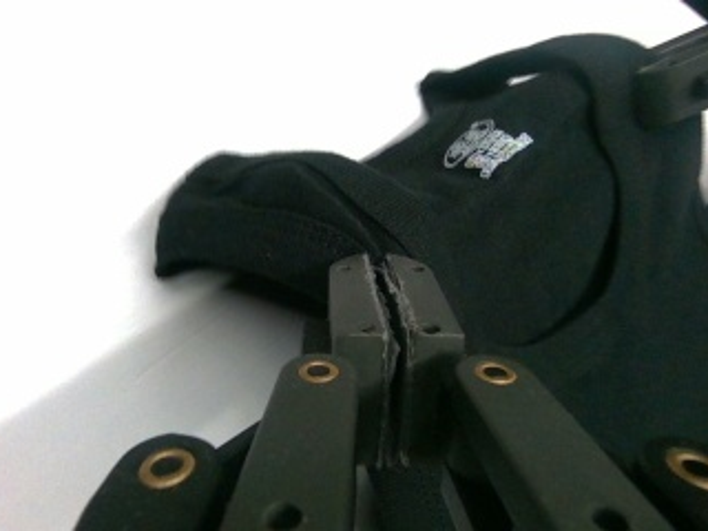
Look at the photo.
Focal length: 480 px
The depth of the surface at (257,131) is 19.4 centimeters.
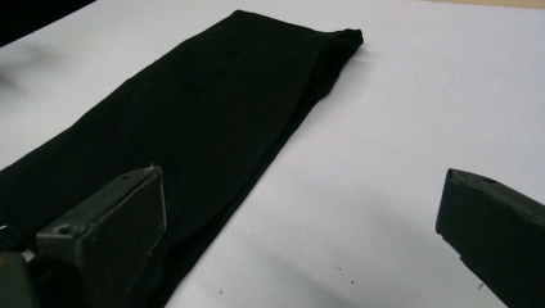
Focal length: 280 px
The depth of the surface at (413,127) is 20.8 centimeters.
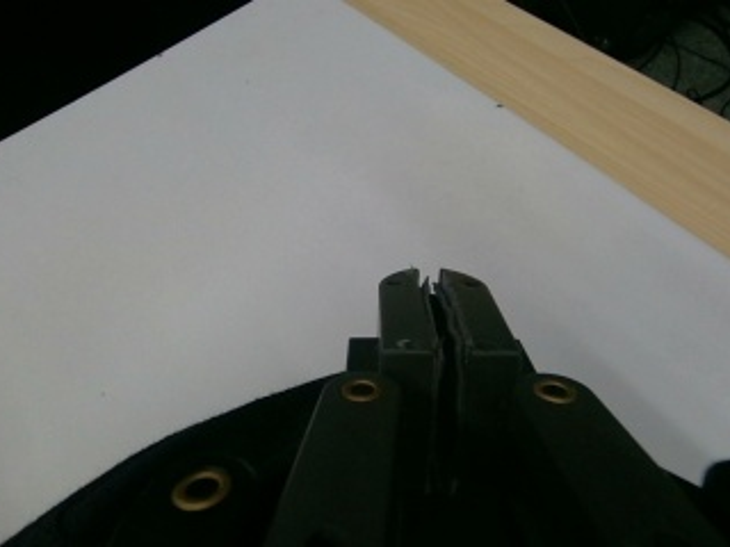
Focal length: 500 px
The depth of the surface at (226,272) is 24.8 centimeters.
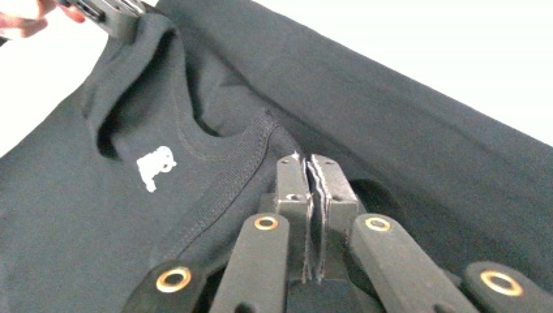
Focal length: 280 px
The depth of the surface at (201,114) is 19.3 centimeters.
